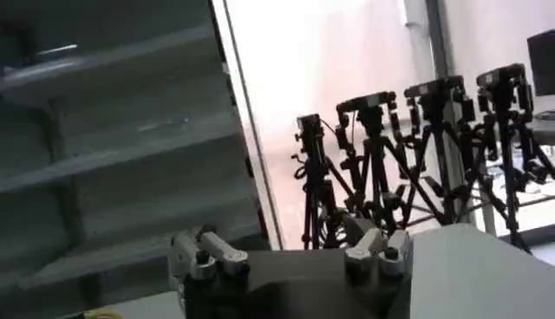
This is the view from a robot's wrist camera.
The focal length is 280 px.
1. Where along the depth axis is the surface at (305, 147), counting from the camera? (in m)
1.12 m.
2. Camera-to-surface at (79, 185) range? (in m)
It's 1.32 m away.
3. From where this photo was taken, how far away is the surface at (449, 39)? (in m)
The surface at (449, 39) sits about 1.64 m away.
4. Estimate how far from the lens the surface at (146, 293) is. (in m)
Approximately 1.34 m.
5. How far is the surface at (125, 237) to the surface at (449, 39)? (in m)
Approximately 2.01 m.
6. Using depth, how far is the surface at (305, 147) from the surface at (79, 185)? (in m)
Around 1.08 m.
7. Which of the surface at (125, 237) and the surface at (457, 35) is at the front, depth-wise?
The surface at (125, 237) is the nearer one.
